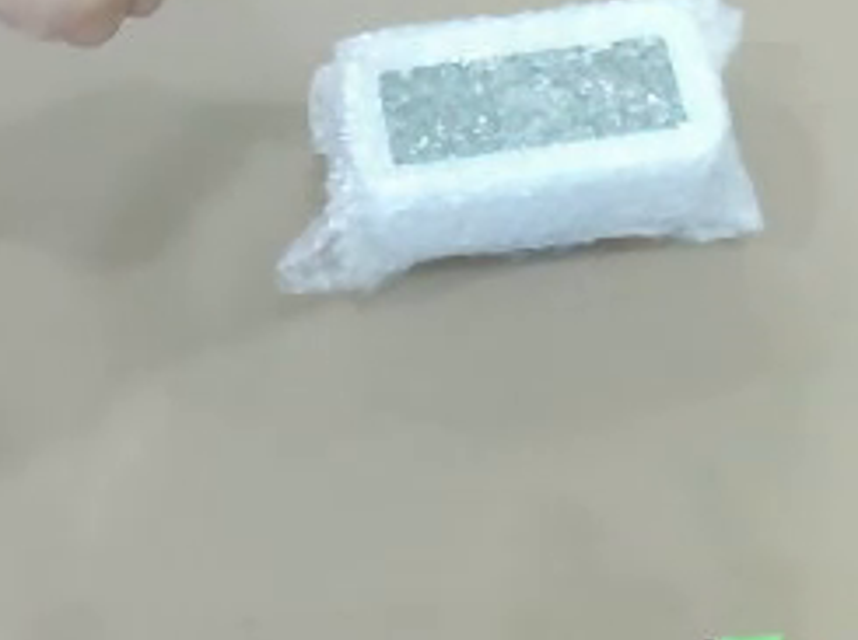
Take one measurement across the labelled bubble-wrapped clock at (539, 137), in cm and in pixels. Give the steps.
True span ≈ 14.9 cm
Edge pixels: (328, 164), (731, 114)
Apparent span = √((731 - 328)² + (164 - 114)²) = 406 px
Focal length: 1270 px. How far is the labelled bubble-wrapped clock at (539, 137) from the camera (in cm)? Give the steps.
Depth = focal length · true span / apparent span = 1270 · 14.9 / 406 = 46.6 cm
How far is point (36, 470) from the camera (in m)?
0.477
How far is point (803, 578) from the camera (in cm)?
43.1
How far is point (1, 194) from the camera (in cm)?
52.6
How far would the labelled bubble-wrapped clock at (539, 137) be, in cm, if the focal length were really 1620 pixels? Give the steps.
Depth = focal length · true span / apparent span = 1620 · 14.9 / 406 = 59.5 cm
